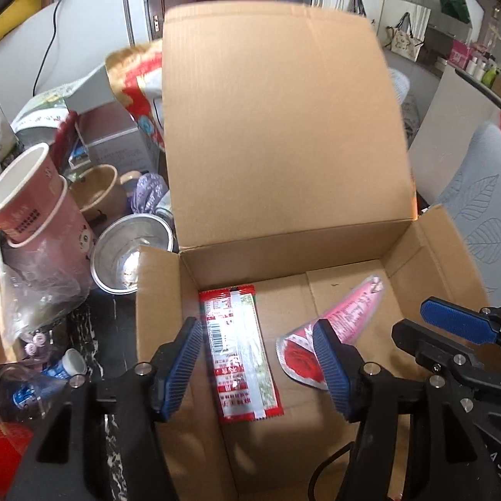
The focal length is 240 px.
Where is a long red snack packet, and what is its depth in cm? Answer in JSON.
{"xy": [241, 355], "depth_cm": 21.1}
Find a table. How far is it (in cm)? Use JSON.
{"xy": [113, 332], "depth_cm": 22.8}
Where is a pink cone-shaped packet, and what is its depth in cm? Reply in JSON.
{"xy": [352, 312], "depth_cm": 22.9}
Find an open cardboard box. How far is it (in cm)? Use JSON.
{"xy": [283, 154], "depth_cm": 17.0}
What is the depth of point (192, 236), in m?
0.175
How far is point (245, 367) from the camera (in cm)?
20.5
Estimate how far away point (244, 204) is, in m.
0.176
